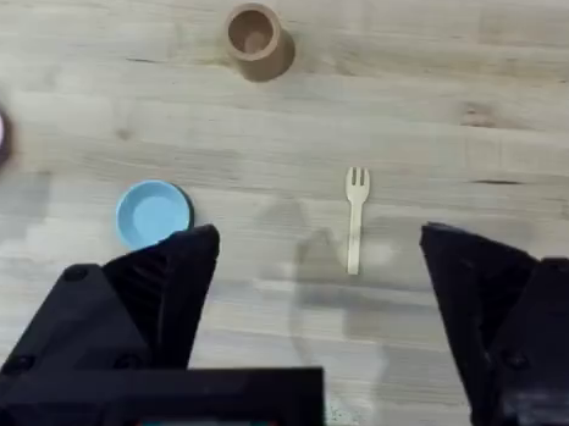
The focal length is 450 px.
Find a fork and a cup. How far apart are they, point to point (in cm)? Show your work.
Fork: pixel (355, 216), depth ≈ 47.1 cm
Cup: pixel (255, 37), depth ≈ 46.7 cm
Offset in the image plane ≈ 21.5 cm
Depth offset = 47.1 − 46.7 = 0.4 cm
Total distance = √(offset in the image plane² + depth offset²) = √(21.5² + 0.4²) = 21.5 cm
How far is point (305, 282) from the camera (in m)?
0.469
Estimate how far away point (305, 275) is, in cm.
47.0
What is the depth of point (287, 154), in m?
0.481
